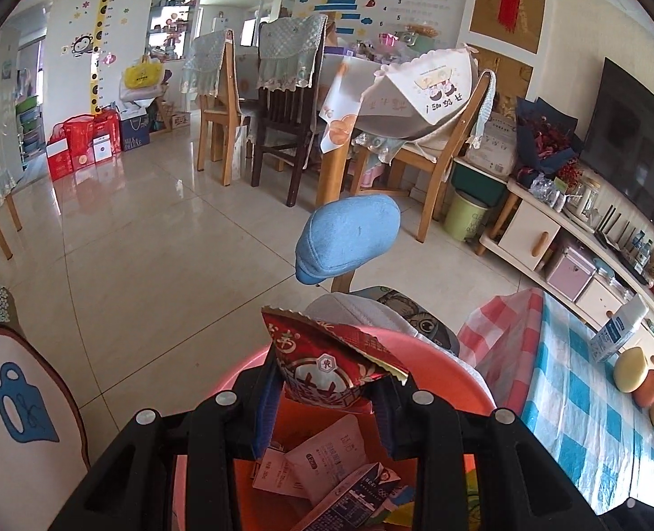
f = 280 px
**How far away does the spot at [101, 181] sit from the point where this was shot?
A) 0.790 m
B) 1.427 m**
B

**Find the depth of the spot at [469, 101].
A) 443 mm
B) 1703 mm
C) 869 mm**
C

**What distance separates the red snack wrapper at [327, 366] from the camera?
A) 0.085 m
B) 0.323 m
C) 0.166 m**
A

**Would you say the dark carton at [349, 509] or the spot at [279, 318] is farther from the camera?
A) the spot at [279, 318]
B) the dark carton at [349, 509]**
B

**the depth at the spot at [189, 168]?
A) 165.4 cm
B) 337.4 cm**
A

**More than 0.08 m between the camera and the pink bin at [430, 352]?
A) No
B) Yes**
B

